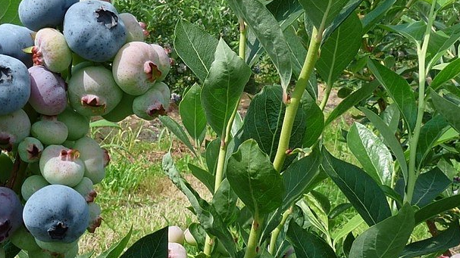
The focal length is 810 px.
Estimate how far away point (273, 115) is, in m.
0.283
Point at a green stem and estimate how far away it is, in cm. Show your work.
Pixel: (297, 97)
Opposite edges: (275, 169), (319, 29)
Size in the image = sqrt((319 - 275)^2 + (169 - 29)^2) = 147 px
True size ≈ 4.8 cm
Depth = focal length * true size / size in the image = 810 * 4.8 / 147 = 26.4 cm
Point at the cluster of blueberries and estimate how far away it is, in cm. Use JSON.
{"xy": [27, 152], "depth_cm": 24.5}
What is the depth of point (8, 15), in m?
0.282
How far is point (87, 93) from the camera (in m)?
0.248
